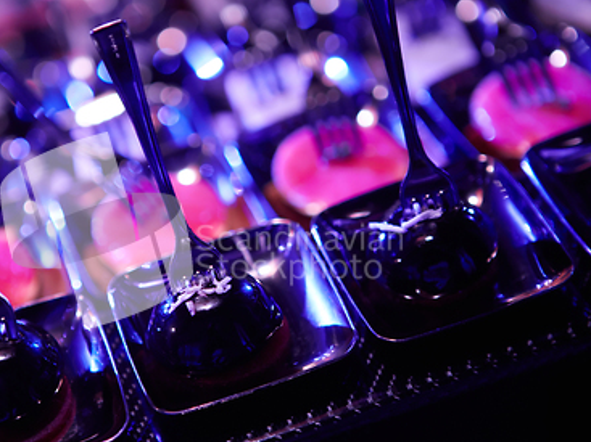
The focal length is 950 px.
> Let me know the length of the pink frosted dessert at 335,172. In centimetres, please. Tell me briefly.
Best guess, 4.9 centimetres.
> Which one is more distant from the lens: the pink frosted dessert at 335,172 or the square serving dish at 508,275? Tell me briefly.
That's the pink frosted dessert.
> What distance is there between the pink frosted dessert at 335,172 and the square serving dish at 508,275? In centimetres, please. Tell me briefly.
Estimated: 9.9 centimetres.
